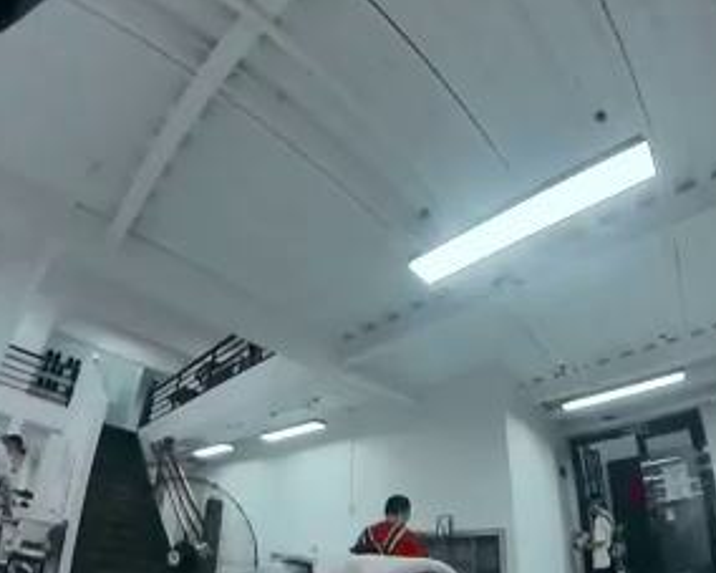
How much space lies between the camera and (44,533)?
2.497 metres

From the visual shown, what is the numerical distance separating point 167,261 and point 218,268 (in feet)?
1.180

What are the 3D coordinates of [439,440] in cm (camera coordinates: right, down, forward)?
(85.5, 154.3, 360.7)

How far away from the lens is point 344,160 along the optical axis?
1.972 metres

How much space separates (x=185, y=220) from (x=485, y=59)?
1.869 meters

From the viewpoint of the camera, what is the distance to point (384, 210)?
87.56 inches

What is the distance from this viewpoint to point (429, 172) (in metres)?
1.839

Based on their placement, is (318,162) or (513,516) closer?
(318,162)

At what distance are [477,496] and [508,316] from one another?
5.389 ft

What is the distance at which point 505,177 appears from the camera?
6.565ft

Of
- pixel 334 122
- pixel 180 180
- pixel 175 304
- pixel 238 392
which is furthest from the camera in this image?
pixel 238 392

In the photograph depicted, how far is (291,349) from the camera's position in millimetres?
3028

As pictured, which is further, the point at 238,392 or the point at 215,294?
the point at 238,392

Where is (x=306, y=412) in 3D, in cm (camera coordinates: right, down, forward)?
(-67.9, 163.1, 472.4)

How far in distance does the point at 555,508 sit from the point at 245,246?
4.121 metres

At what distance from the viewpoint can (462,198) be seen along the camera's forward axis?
2134mm

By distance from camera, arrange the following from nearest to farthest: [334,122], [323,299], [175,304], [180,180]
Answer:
[334,122] → [180,180] → [175,304] → [323,299]

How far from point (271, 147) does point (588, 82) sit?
1.522 metres

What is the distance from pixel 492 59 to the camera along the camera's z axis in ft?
5.038

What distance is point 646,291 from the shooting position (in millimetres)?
2663

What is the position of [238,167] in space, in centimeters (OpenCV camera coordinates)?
(-63.2, -65.1, 201.6)

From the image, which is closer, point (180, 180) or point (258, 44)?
point (258, 44)

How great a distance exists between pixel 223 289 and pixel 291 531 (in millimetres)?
3468
